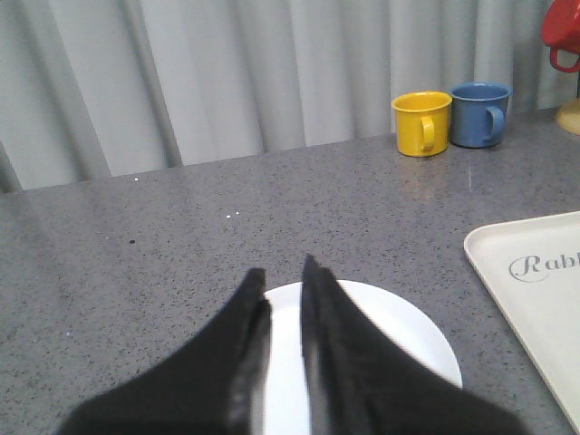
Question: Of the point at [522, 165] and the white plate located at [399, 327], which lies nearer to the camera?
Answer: The white plate located at [399, 327]

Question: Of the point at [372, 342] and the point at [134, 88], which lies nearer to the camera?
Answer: The point at [372, 342]

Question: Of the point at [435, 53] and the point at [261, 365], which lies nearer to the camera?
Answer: The point at [261, 365]

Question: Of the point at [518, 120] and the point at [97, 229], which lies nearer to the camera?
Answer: The point at [97, 229]

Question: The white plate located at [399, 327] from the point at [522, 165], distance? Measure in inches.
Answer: 12.5 inches

